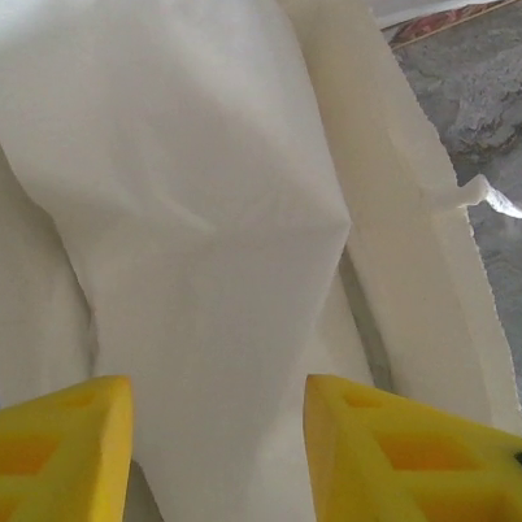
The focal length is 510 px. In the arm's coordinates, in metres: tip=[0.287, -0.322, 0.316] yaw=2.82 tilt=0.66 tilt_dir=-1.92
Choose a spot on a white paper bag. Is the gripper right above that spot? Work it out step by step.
White paper bag: at (139, 75)
Where the gripper would land: (208, 344)
Error right in the image ≈ -0.020 m
Error up in the image ≈ 0.079 m
Image right, in the arm's axes = (cos(yaw), sin(yaw)) = (cos(2.82), sin(2.82)) = (-0.949, 0.316)
Image up, in the arm's axes = (-sin(yaw), cos(yaw)) = (-0.316, -0.949)
Move = error right × image right + error up × image up = -0.020 × (-0.949, 0.316) + 0.079 × (-0.316, -0.949) = (-0.006, -0.081) m
Target = tip + move = (0.287, -0.322) + (-0.006, -0.081) = (0.281, -0.403) m
Length of the move = √((-0.006)² + (-0.081)²) = 0.081 m
Lined up (within 0.02 m)? 0.081 ≥ 0.02, so no
